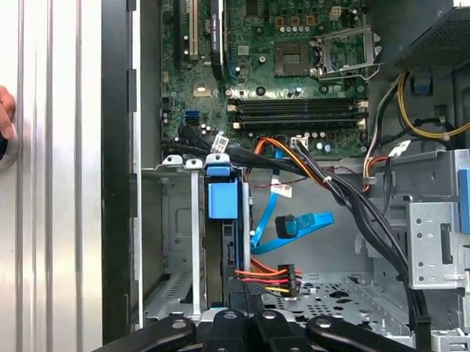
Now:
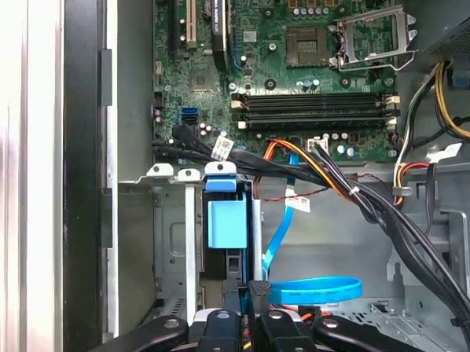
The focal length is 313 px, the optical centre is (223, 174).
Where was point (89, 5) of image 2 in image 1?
[120, 36]
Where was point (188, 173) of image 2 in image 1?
[193, 162]
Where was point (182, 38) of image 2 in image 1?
[186, 52]
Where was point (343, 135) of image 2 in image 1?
[322, 134]
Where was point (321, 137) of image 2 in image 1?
[302, 136]
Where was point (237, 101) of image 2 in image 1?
[232, 105]
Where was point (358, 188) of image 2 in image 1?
[330, 177]
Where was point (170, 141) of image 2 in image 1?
[176, 139]
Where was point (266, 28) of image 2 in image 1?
[257, 43]
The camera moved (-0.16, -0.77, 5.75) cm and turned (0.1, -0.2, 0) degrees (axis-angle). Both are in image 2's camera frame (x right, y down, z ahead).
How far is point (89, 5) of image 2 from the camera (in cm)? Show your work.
Same point in image 1: (120, 36)
Lens distortion: small
With the camera's turn undone = (120, 36) rotated by (-0.1, 0.2, 0) degrees = (121, 37)
Parallax in x = 121 - 89 = 32 px
Pixels from centre = 121 - 223 = -102 px
Depth = (focal length * move right - pixels from centre * move ahead) / parallax = (313 * (-0.16) - (-102) * 5.75) / 32 = (-50.08 - (-586.5)) / 32 = 536.42 / 32 = 16.8 cm
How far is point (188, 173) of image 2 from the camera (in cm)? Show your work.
Same point in image 1: (193, 162)
Lens distortion: small
With the camera's turn undone = (193, 162) rotated by (-0.1, 0.2, 0) degrees = (194, 163)
Parallax in y = 163 - 173 = -10 px
Pixels from centre = 163 - 174 = -11 px
Depth = (focal length * move down - pixels from centre * move ahead) / parallax = (313 * (-0.77) - (-11) * 5.75) / (-10) = (-241.01 - (-63.25)) / (-10) = -177.76 / (-10) = 17.8 cm
